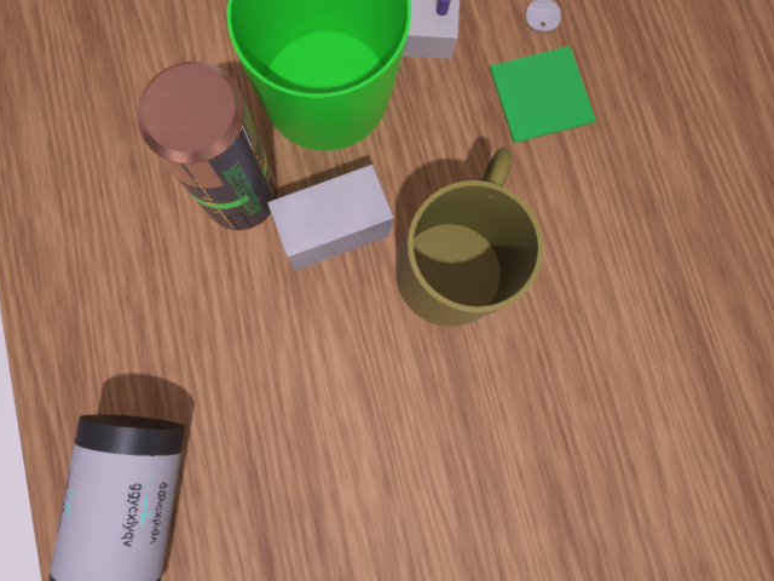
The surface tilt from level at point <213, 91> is 0 deg.
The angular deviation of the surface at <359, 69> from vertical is 90 deg.
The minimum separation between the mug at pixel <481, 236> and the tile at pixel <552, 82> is 4.6 centimeters.
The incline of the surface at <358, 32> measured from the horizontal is 85 deg.
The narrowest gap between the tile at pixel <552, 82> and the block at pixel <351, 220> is 10.7 centimeters.
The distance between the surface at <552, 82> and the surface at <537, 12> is 5.6 centimeters.
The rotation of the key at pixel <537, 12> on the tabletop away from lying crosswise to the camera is 84 deg.
